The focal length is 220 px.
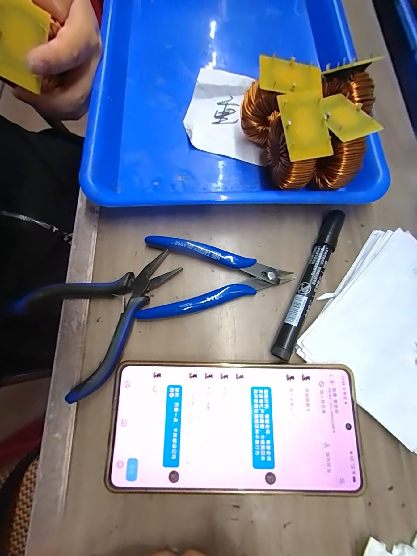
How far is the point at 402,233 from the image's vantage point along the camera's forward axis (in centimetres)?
18.4

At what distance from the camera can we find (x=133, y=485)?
14.1 cm

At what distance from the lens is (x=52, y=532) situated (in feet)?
0.459

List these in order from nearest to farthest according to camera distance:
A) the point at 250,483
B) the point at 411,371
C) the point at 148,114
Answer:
the point at 250,483 < the point at 411,371 < the point at 148,114

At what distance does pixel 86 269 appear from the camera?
0.609 ft

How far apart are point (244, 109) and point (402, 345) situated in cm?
22.4

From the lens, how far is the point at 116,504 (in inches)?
5.76

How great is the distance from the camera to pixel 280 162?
7.02 inches

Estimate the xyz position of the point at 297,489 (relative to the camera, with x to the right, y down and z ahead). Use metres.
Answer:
(0.056, 0.133, 0.141)

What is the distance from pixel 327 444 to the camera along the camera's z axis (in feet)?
0.483

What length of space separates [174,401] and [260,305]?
0.312 feet

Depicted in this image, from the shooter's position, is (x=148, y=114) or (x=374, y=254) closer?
(x=374, y=254)

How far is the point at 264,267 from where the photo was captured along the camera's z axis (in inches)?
7.27

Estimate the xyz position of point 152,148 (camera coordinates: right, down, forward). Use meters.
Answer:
(-0.055, -0.127, 0.219)

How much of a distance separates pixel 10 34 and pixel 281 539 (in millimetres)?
386

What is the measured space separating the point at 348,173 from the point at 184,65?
0.699 ft

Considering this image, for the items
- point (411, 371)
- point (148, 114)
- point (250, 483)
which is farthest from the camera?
point (148, 114)

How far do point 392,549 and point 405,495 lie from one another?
0.031 m

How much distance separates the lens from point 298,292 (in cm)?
17.5

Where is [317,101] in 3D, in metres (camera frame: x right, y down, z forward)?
(0.077, -0.124, 0.158)

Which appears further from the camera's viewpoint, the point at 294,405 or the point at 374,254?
the point at 374,254

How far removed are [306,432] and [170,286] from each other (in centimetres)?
14.1
